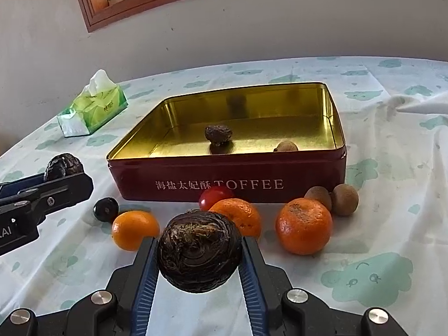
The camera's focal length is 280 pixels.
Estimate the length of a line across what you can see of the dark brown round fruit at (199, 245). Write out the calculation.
Real size ≈ 3.6 cm
Endpoints: (199, 210), (199, 293)
Size in the image = 293 − 210 = 83 px
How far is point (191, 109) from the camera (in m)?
0.41
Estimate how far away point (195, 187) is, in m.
0.26
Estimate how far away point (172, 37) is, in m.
0.84
